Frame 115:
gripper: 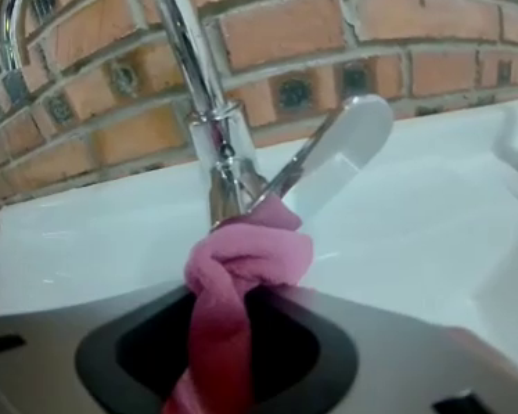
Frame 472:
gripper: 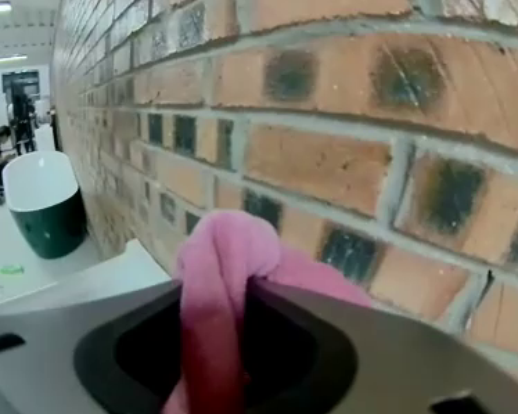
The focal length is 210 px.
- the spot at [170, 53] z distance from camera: 19.0 centimetres
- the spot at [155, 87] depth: 23.0 centimetres
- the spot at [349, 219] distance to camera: 14.4 centimetres
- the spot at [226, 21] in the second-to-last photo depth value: 13.5 centimetres
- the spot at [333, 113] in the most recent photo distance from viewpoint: 12.4 centimetres
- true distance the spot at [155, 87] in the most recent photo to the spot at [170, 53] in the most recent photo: 5.8 centimetres
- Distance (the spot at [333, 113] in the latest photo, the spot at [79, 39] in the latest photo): 101.2 centimetres
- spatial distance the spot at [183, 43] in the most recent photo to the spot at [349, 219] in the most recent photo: 23.5 centimetres
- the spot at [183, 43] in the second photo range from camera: 17.4 centimetres
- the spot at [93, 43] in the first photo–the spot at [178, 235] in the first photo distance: 21.4 centimetres
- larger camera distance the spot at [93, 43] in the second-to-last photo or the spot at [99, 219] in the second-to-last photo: The spot at [99, 219] in the second-to-last photo
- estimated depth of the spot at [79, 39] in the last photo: 46.8 centimetres
